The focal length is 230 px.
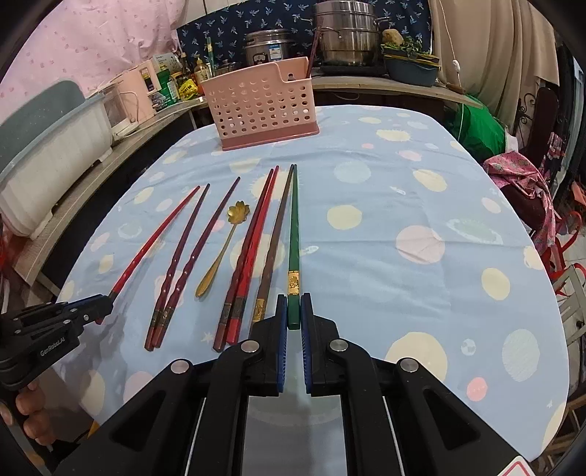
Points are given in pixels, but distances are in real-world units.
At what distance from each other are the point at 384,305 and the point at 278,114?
1.108 feet

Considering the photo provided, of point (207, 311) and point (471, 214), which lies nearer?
point (207, 311)

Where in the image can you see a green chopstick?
[294, 234]

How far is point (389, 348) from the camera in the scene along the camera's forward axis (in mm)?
134

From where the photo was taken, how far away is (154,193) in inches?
13.07

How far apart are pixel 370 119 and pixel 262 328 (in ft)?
1.52

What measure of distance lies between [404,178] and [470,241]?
11.3cm

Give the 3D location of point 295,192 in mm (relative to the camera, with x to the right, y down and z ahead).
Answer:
(1, -60, 250)

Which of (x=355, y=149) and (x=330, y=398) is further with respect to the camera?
(x=355, y=149)

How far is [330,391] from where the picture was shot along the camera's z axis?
0.205 ft

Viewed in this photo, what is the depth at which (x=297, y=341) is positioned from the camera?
0.492 feet

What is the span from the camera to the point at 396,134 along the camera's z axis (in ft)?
1.11

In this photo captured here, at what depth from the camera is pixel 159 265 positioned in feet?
0.72

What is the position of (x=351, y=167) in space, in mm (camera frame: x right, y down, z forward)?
(73, -102, 276)

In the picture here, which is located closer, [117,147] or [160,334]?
[160,334]

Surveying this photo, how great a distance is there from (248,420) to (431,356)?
13.1cm

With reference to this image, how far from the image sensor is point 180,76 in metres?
0.80

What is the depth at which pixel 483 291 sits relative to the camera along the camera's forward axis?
14.1 cm
